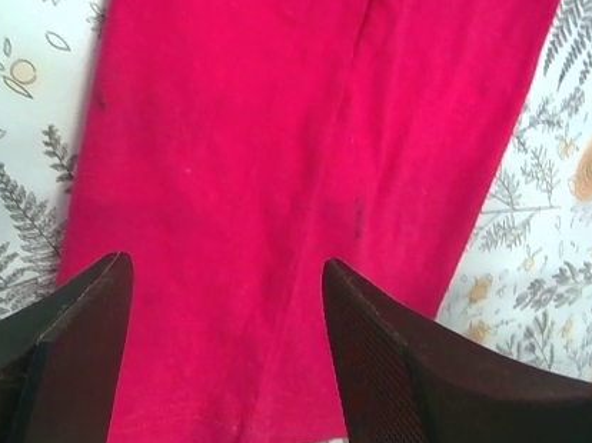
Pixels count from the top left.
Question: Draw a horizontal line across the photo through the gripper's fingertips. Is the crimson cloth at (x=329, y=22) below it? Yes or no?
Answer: no

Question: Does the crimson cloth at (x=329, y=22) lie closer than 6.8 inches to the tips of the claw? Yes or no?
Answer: yes

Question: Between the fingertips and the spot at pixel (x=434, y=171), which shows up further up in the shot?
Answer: the spot at pixel (x=434, y=171)

